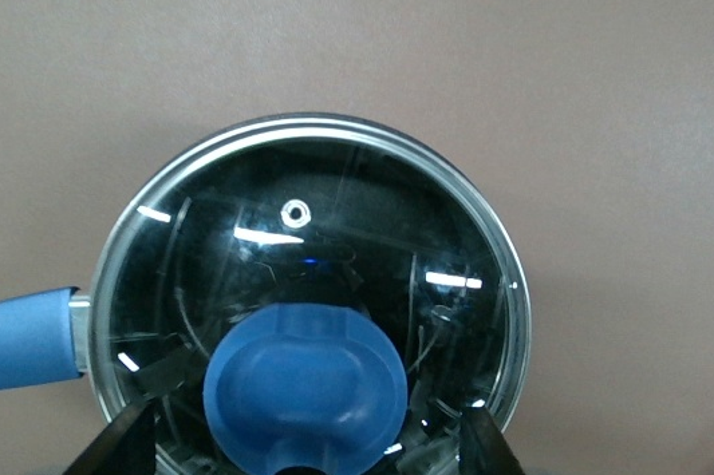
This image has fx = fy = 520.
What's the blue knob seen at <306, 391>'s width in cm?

6.1 cm

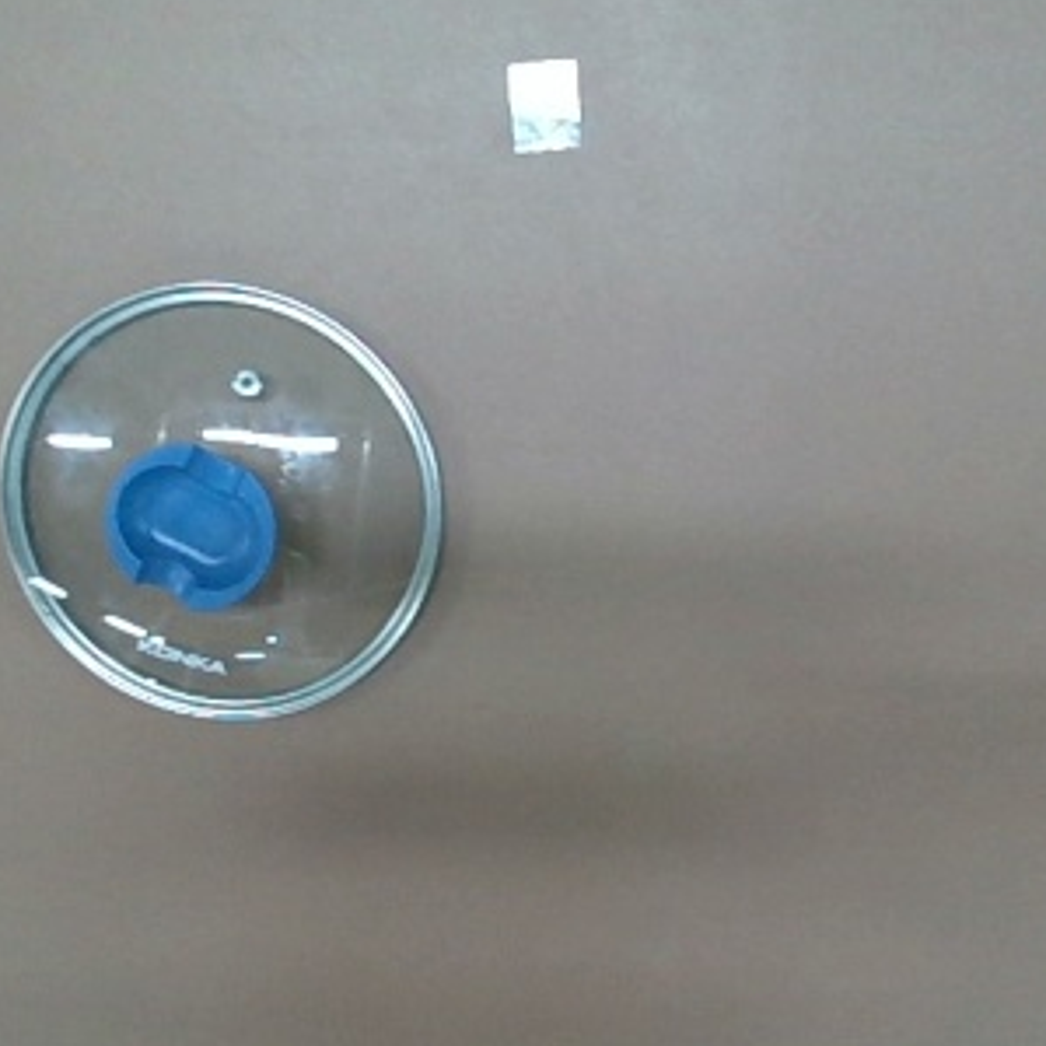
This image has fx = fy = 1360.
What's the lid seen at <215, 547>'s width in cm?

17.0 cm

